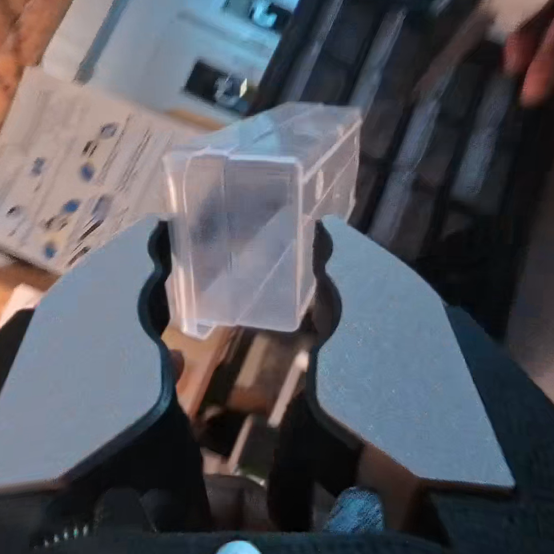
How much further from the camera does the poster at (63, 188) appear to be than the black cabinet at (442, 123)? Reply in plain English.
The difference in camera distance, the poster at (63, 188) minus the black cabinet at (442, 123), is 13.1 inches.
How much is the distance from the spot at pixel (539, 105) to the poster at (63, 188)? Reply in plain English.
distance from the spot at pixel (539, 105) to the poster at (63, 188) is roughly 24.2 inches
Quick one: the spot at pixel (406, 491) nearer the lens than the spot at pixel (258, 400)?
Yes.
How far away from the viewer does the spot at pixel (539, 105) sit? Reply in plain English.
In camera coordinates, the spot at pixel (539, 105) has a depth of 13.9 inches.
